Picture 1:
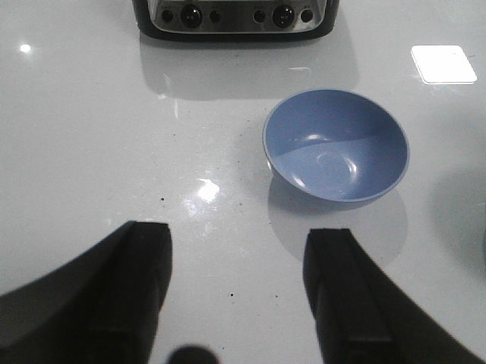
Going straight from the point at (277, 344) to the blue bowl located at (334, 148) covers 20 centimetres.
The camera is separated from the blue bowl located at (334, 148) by 40 centimetres.
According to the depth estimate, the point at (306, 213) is 37 centimetres from the camera.
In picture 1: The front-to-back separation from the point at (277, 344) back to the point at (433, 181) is 9 centimetres.
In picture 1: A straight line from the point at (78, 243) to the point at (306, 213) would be 22 centimetres long.
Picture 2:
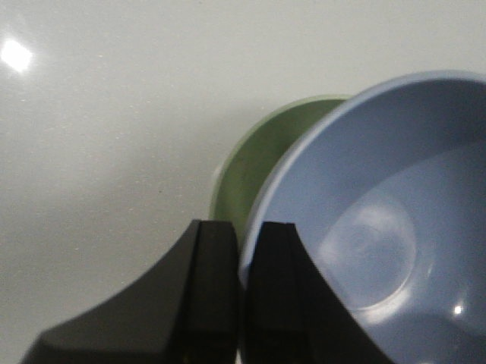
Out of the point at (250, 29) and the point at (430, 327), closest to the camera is the point at (430, 327).
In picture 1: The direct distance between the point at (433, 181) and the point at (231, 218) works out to 21 centimetres.
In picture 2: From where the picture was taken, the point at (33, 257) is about 22 centimetres away.
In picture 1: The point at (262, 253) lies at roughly 34 centimetres from the camera.
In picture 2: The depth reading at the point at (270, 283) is 9 centimetres.
